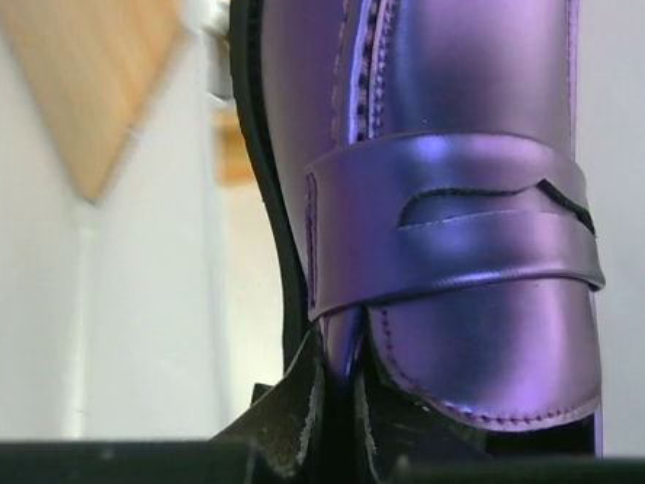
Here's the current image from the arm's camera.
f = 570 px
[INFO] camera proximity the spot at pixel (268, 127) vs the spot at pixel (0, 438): spot at pixel (268, 127)
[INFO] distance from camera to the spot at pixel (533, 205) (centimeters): 11
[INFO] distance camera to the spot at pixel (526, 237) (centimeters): 10
